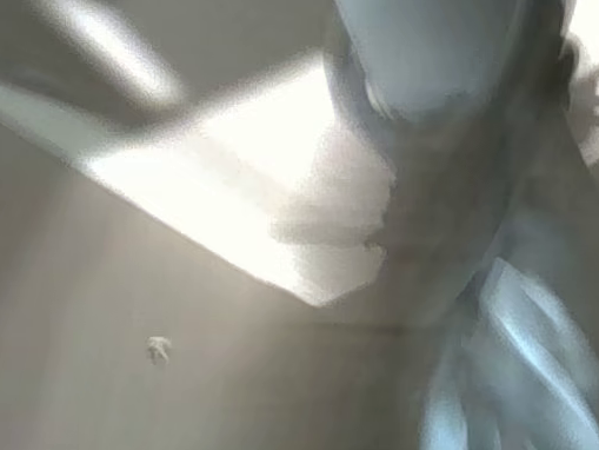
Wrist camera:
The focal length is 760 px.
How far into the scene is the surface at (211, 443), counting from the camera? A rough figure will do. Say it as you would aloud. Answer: Twenty-eight centimetres.
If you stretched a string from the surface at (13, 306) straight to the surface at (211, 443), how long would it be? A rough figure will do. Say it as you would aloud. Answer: Eight centimetres.
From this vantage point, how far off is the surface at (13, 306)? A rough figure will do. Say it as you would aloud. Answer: Twenty-five centimetres.
